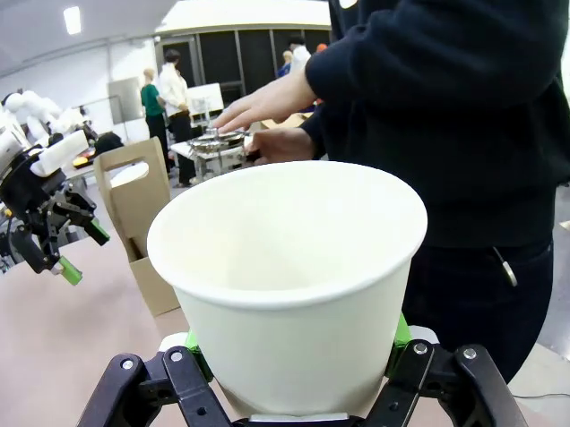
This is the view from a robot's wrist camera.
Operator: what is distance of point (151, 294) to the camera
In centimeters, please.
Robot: 40.8 centimeters
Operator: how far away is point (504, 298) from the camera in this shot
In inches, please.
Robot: 12.8 inches
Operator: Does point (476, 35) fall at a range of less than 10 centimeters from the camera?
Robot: no
